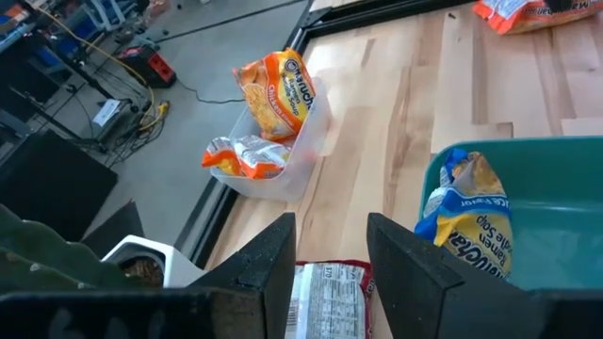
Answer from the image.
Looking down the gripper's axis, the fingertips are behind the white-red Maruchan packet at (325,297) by thirteen centimetres.
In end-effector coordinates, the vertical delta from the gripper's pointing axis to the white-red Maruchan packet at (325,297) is fifteen centimetres down.
